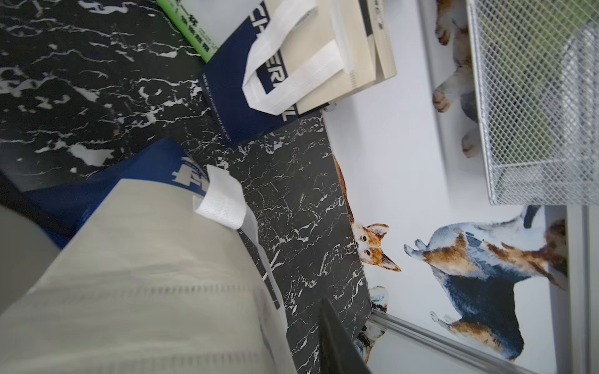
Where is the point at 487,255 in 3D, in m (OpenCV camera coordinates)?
(0.421, 0.131, 0.446)

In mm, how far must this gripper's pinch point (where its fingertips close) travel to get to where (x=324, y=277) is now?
487

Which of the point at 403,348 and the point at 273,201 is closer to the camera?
the point at 273,201

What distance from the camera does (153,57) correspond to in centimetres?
31.9

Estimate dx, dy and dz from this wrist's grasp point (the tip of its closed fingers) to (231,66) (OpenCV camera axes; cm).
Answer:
(-8.2, -20.7, 19.0)

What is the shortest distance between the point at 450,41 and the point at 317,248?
471mm

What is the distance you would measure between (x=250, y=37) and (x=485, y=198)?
0.503 metres

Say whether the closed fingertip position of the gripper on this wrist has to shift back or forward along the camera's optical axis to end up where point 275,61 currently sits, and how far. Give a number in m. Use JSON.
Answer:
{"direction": "forward", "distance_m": 0.140}

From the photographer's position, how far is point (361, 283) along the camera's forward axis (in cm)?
65.4

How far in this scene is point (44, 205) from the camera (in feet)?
0.469

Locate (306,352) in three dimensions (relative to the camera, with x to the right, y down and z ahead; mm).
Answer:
(36, 358, 493)

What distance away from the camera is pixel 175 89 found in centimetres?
33.7

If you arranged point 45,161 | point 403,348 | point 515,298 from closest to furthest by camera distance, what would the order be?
1. point 45,161
2. point 515,298
3. point 403,348

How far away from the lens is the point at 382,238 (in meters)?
0.608

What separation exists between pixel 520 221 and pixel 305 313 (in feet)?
1.528

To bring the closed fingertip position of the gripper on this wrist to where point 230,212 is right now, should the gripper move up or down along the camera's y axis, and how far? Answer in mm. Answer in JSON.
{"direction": "up", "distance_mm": 34}

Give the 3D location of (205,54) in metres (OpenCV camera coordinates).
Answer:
(-0.142, -0.211, 0.348)

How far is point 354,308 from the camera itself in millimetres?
623

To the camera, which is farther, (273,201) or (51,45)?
(273,201)

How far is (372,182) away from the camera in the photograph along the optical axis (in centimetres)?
56.7

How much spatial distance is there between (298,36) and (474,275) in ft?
1.926

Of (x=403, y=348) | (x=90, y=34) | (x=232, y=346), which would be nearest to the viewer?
(x=232, y=346)

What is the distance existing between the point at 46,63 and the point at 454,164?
66.0cm

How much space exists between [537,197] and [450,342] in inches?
18.80

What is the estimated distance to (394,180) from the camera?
1.728ft

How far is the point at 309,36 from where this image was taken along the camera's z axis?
0.690 feet
